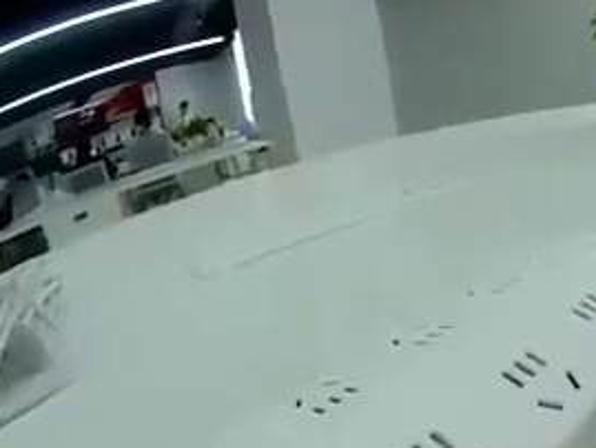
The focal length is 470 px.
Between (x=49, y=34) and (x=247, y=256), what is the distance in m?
5.007

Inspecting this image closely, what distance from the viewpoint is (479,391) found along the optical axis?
0.112 metres

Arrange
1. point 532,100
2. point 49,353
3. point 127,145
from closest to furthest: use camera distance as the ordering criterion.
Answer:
point 49,353 < point 532,100 < point 127,145

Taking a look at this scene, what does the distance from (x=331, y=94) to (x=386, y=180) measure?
2.226 m

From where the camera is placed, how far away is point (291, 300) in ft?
0.973

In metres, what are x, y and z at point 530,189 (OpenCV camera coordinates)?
(0.224, -0.039, 0.416)

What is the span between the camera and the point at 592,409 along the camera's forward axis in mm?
99

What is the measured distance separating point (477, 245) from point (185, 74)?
522.7cm

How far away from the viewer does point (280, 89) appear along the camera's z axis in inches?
105.15

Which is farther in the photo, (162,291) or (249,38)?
(249,38)

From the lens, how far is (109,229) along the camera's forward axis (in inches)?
32.27

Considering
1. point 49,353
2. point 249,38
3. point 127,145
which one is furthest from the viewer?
point 127,145

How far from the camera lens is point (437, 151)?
74.6 centimetres

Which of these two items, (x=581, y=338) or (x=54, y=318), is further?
(x=54, y=318)

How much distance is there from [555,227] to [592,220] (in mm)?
34

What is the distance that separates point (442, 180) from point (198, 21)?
203.01 inches

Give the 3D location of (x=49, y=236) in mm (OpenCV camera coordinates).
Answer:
(-1228, 17, 2068)

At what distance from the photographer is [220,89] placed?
5166mm

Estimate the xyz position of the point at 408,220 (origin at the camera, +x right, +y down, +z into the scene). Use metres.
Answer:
(0.096, -0.004, 0.401)

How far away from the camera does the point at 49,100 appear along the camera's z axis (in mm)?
4586

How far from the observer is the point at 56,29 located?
3983 mm

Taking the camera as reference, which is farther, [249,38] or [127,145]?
[127,145]

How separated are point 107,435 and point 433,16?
342.6cm
